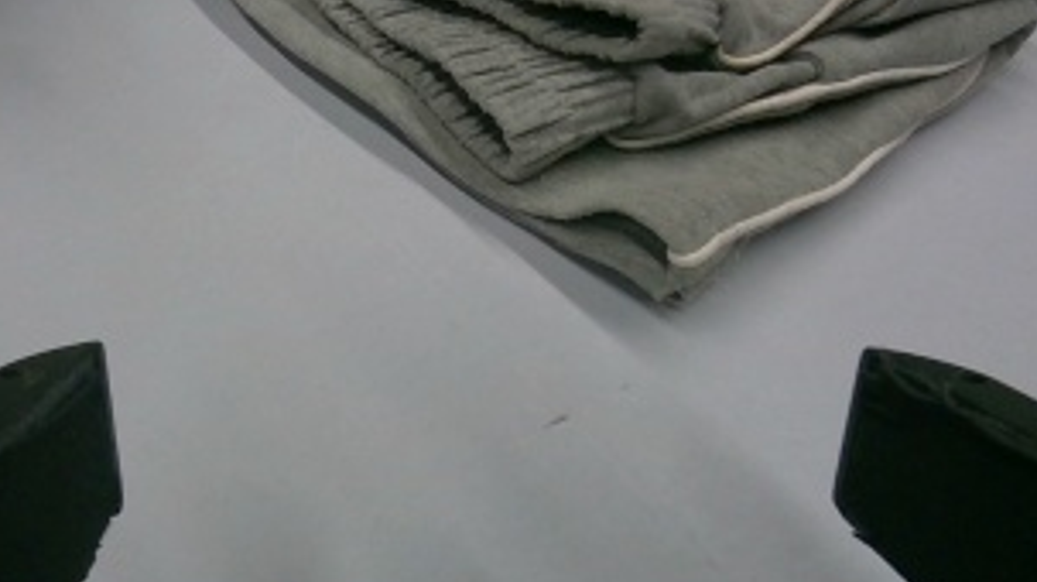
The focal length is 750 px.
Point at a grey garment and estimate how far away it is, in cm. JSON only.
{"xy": [638, 29], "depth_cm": 19.2}
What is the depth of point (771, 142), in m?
0.202
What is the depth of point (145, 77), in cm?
25.1
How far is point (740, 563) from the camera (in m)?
0.145
